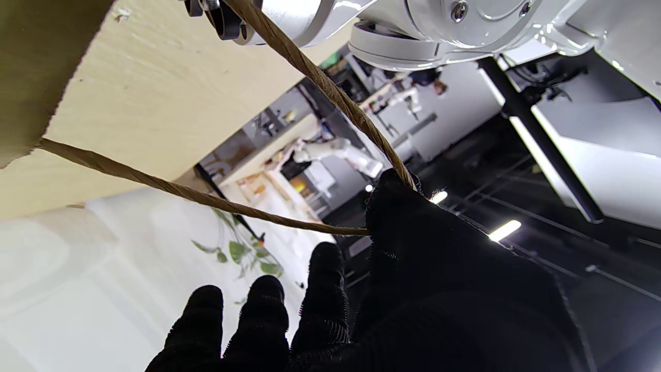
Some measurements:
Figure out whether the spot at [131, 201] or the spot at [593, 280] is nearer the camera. the spot at [131, 201]
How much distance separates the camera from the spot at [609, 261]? ~2.43 m
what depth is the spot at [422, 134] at ~4.08 m
